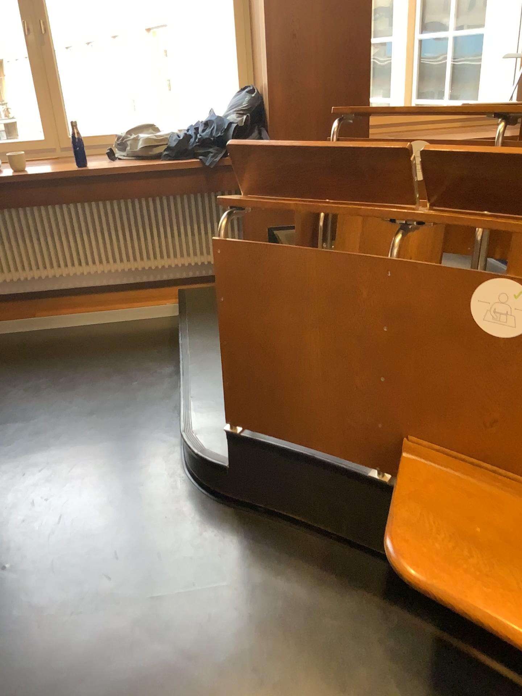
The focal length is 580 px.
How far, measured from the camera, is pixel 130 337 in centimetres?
354

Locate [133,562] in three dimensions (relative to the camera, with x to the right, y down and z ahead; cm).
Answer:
(-42, 73, 190)

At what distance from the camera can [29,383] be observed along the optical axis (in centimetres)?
307

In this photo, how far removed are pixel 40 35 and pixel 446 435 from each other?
11.6 ft

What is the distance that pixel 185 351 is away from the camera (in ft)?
9.53

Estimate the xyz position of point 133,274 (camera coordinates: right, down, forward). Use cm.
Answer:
(-88, -46, 402)

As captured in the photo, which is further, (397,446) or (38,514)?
(38,514)

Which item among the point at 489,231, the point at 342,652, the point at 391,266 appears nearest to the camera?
the point at 391,266

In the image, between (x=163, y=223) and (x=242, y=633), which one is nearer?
(x=242, y=633)

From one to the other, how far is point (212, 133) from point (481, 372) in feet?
8.58

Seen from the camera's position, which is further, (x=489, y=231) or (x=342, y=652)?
(x=489, y=231)

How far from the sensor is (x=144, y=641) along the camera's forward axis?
163cm

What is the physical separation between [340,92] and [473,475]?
261cm

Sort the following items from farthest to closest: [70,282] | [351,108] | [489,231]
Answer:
[70,282], [351,108], [489,231]

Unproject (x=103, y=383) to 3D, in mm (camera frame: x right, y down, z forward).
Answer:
(-817, 224, 3018)

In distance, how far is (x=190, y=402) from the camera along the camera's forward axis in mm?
2463

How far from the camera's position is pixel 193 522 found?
6.74 feet

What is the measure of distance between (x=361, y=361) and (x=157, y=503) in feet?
3.38

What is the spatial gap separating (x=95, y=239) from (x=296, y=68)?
1674 millimetres

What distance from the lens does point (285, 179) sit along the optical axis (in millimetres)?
1648

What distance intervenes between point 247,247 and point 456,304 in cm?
60

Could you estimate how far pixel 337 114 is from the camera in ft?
11.1

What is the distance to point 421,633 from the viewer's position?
1604 millimetres
